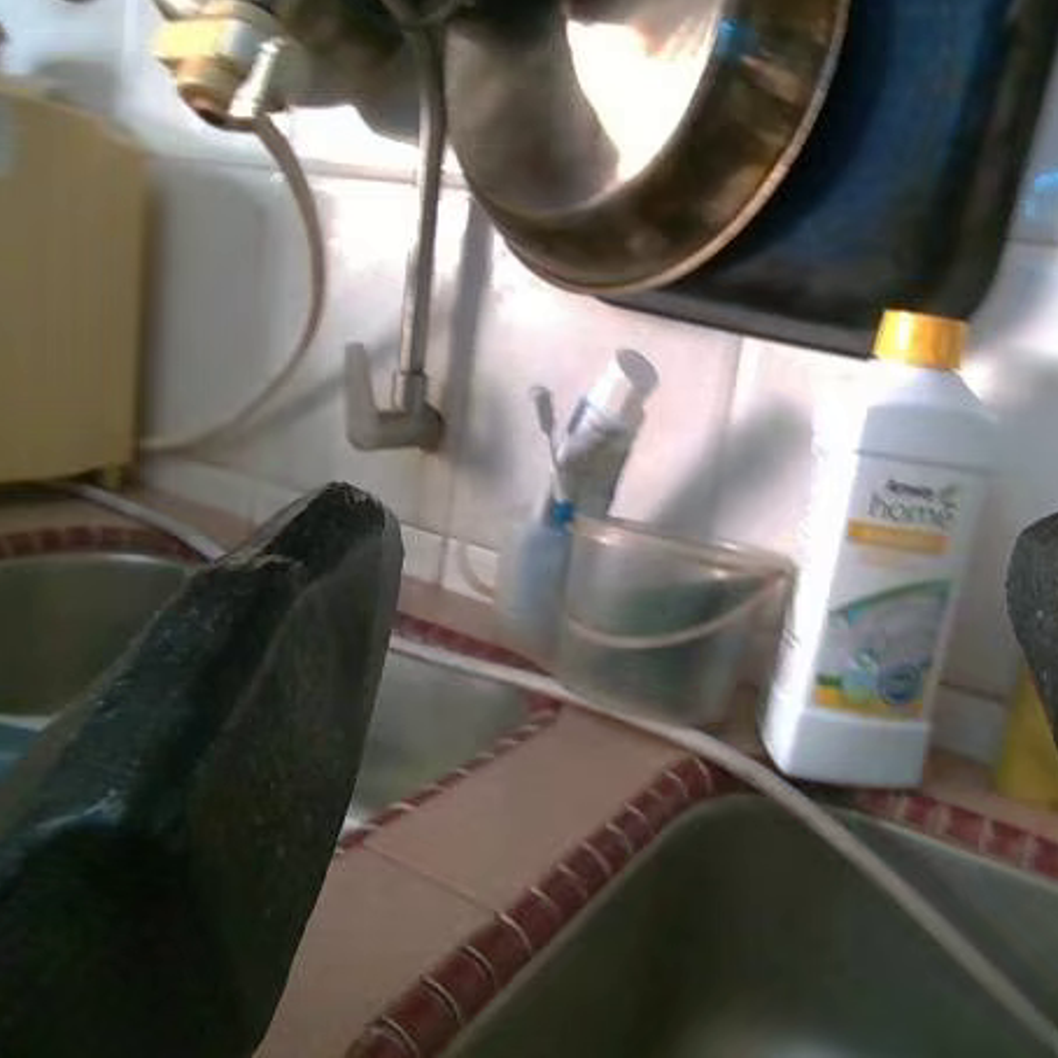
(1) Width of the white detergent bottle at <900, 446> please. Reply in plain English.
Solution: The estimated width of the white detergent bottle at <900, 446> is 7.8cm.
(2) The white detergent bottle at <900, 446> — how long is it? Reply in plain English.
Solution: The real-world length of the white detergent bottle at <900, 446> comes to approximately 22.5cm.
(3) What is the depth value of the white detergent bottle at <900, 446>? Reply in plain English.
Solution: The white detergent bottle at <900, 446> lies at roughly 42.3cm from the camera.
